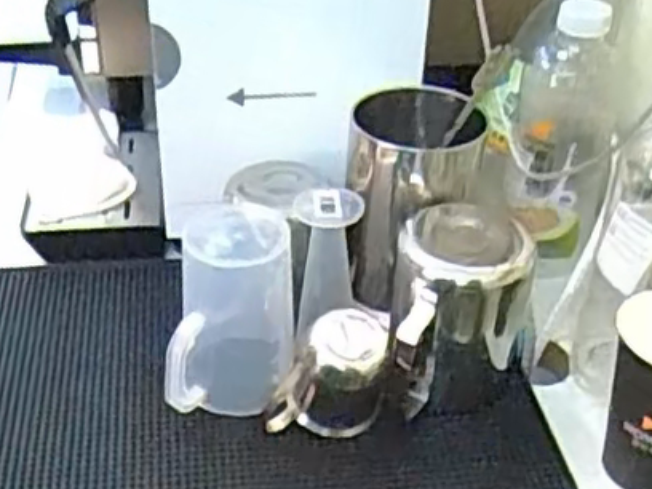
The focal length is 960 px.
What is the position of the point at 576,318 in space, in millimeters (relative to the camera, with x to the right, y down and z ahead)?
(204, 61, 795)

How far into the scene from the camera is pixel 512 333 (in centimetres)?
73.2

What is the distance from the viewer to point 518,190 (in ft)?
2.711

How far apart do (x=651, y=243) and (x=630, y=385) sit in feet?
0.366

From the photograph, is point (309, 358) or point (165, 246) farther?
point (165, 246)

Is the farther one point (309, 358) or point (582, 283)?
point (582, 283)

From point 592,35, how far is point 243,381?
38.6 centimetres

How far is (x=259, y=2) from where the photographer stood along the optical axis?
2.669 feet

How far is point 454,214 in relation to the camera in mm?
706

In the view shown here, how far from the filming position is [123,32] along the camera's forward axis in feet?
3.024

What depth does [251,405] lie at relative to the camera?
0.709m

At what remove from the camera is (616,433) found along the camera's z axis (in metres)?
0.648

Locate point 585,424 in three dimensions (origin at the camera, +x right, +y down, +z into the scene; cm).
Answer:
(19.3, 13.4, 72.4)

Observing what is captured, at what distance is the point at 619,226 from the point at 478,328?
12.3 centimetres

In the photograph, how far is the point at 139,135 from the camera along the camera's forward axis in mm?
980

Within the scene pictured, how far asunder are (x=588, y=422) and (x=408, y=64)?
0.352m

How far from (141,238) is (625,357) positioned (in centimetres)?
43.7

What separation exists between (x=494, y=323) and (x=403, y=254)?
3.49 inches

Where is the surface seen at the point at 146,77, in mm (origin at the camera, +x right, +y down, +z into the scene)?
(-185, -171, 979)

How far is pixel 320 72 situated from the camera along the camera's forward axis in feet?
2.856
